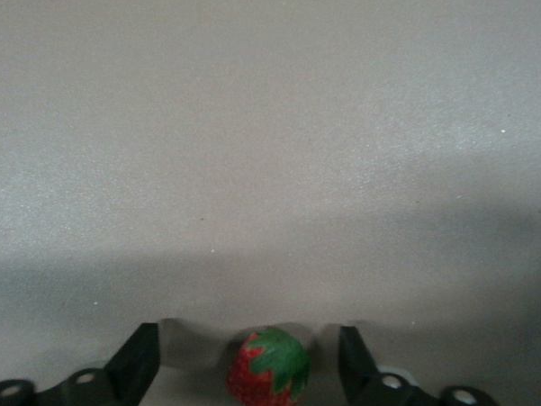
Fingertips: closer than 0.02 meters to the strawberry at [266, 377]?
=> No
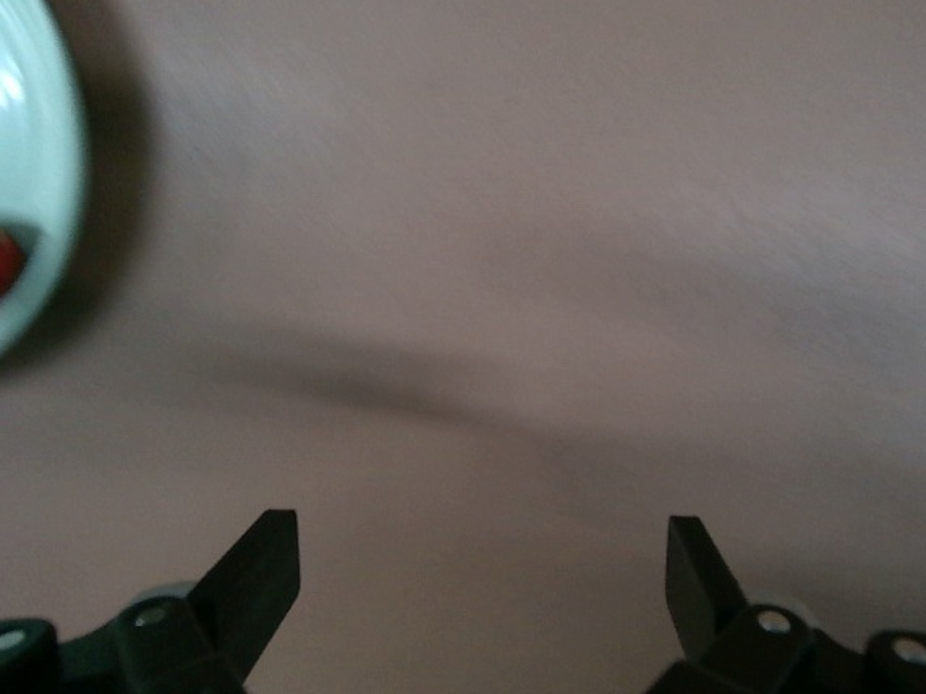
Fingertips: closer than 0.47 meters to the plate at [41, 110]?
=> Yes
